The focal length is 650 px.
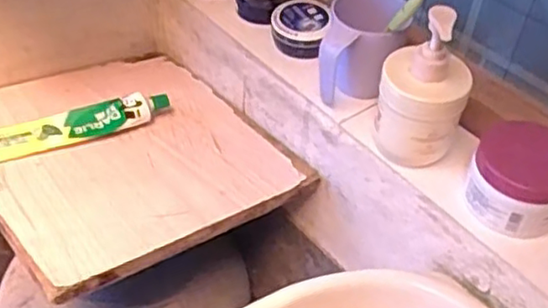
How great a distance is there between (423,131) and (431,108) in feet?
0.079

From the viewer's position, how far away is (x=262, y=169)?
2.275 feet

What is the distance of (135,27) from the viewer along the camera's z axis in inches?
33.66

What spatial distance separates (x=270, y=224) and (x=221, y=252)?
0.072 metres

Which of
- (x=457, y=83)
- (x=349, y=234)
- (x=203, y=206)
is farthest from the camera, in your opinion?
(x=349, y=234)

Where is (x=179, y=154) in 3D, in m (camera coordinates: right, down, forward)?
(-0.101, 0.000, 0.698)

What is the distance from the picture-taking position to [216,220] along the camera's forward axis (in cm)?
62.3

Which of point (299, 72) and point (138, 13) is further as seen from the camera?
point (138, 13)

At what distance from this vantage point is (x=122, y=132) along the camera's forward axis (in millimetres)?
724

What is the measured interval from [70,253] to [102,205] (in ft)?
0.244

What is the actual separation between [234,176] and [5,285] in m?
0.348

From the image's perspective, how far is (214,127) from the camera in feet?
2.447

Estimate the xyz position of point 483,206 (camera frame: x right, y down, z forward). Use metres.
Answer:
(0.179, 0.044, 0.550)

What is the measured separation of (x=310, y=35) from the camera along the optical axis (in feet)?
2.313

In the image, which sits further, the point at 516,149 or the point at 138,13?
the point at 138,13

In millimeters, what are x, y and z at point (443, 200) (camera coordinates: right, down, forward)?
(159, 43, 607)

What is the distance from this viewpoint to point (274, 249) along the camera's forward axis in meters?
0.824

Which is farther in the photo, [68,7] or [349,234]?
[68,7]

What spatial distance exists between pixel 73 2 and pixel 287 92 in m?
0.297

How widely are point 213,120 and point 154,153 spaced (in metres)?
0.101

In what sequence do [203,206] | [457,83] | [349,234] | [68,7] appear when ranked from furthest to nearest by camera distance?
[68,7], [349,234], [203,206], [457,83]

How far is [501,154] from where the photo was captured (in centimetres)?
55.2

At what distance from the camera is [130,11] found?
837 mm
